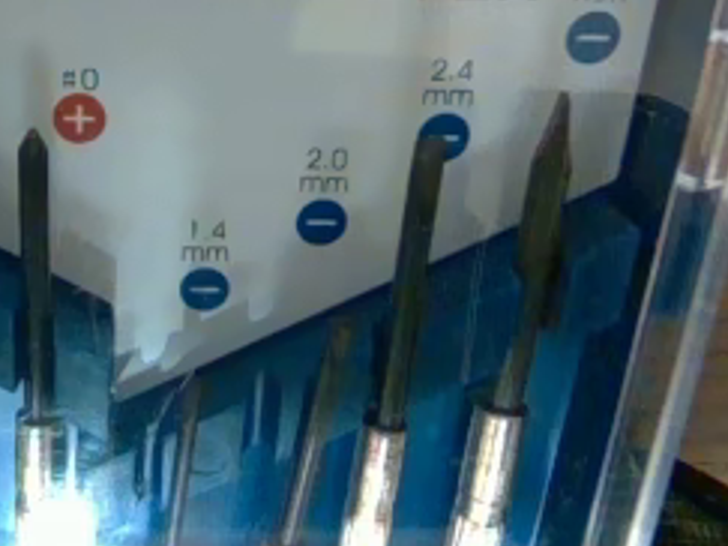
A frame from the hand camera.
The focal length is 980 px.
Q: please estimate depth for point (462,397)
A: Estimated at 0.083 m.
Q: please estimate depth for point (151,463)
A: Estimated at 0.080 m.
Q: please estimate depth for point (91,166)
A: Estimated at 0.069 m.
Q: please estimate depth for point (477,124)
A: Estimated at 0.074 m.
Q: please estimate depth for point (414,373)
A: Estimated at 0.081 m.
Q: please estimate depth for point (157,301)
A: Estimated at 0.075 m.
